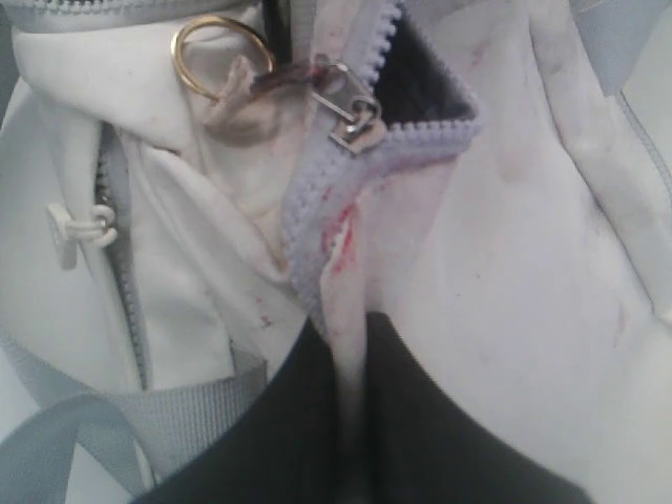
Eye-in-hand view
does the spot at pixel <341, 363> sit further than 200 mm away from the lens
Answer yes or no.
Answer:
no
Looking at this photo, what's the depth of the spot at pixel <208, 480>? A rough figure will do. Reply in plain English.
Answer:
The depth of the spot at pixel <208, 480> is 62 mm.
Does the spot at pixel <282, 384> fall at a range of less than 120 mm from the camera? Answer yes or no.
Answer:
yes
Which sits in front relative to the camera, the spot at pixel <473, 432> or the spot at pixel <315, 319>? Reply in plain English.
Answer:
Comparing the spot at pixel <473, 432> and the spot at pixel <315, 319>, the smaller distance from the camera belongs to the spot at pixel <473, 432>.
